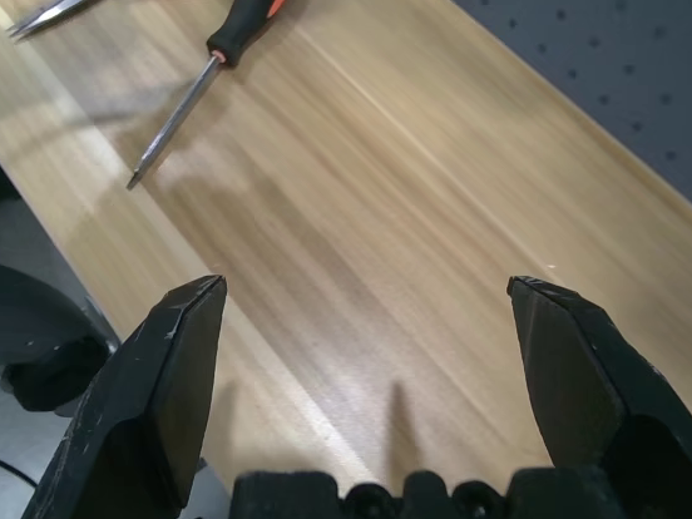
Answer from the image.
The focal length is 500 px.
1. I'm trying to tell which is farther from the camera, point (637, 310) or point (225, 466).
point (637, 310)
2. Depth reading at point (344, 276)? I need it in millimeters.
Around 254 millimetres.
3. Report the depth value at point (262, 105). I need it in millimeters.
Somewhere near 293 millimetres.
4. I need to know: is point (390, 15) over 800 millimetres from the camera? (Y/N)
N
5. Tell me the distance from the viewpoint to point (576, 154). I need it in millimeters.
Approximately 293 millimetres.
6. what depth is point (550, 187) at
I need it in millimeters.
283 millimetres from the camera.
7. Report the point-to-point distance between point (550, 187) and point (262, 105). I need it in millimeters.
Looks like 172 millimetres.
